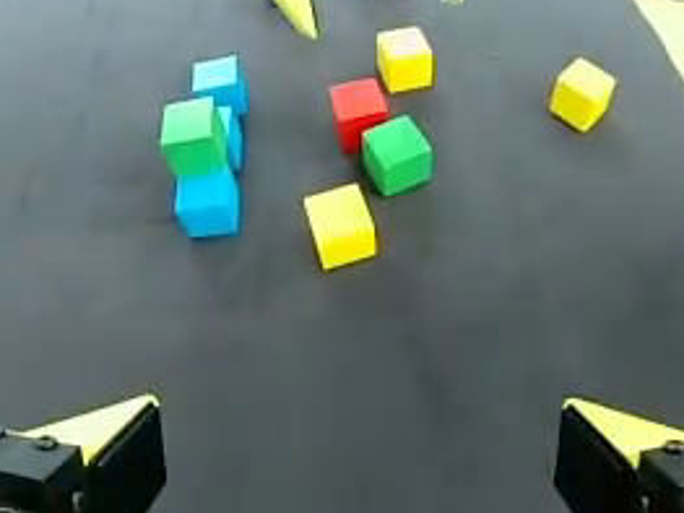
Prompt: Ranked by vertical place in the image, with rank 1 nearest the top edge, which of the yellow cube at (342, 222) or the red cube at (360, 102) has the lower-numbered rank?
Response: The red cube.

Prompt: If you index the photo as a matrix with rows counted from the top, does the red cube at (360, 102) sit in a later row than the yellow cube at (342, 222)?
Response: No.

